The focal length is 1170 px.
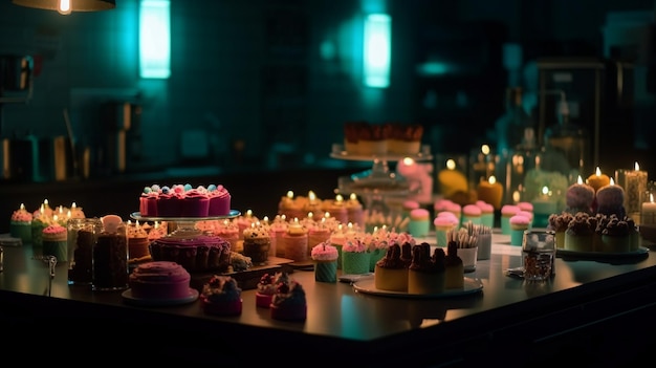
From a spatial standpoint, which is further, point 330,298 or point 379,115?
point 379,115

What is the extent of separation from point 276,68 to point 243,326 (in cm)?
650

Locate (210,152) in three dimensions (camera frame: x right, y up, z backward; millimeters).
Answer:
(-939, 250, -9328)

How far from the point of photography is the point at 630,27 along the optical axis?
9469 millimetres

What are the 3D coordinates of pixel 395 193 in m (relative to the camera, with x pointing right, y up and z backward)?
(0.33, -0.05, -5.78)

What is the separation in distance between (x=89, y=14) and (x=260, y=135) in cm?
210

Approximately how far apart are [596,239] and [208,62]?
488cm

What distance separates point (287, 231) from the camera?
473 centimetres

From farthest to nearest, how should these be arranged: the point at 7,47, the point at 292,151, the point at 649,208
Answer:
the point at 292,151
the point at 7,47
the point at 649,208

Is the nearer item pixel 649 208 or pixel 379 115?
pixel 649 208

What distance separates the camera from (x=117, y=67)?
27.6 feet

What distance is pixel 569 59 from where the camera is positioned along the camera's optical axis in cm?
695

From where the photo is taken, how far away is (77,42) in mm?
8133

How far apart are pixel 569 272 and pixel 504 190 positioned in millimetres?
1943

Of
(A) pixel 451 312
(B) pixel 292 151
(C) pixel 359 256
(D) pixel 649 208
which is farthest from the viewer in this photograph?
(B) pixel 292 151

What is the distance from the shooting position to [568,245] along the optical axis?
16.5ft

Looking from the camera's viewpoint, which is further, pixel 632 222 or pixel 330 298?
pixel 632 222

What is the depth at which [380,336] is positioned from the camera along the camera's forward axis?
128 inches

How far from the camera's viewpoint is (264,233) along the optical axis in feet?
14.9

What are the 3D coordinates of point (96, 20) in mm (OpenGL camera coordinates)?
(-1626, 1150, -8242)

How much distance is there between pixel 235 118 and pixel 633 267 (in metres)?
5.31

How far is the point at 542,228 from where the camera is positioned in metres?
5.91

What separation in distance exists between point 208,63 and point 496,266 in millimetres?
4993
